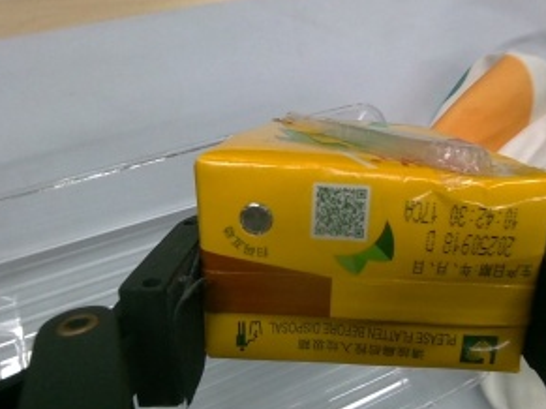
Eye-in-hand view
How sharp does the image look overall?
Slightly soft and grainy
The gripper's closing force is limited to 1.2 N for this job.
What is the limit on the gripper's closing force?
The closing force is limited to 1.2 N.
Along the viewing direction, how far away is the spot at (344, 333)?
about 8.0 cm
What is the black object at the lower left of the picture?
It is part of a black gripper.
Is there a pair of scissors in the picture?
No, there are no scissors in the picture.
